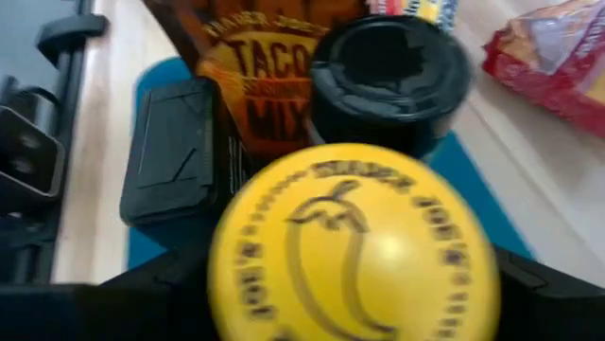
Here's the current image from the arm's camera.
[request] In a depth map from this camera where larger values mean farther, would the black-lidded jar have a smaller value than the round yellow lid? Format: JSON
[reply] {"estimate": "no"}
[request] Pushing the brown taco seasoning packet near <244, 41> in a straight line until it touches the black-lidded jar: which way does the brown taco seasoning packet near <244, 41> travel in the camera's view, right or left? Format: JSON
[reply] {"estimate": "right"}
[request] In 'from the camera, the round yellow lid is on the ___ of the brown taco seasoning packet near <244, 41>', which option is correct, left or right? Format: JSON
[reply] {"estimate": "right"}
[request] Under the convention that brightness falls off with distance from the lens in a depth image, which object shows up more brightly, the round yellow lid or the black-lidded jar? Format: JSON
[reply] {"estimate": "the round yellow lid"}
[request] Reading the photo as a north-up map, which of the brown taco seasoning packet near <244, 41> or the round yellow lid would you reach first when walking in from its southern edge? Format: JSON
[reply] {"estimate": "the round yellow lid"}
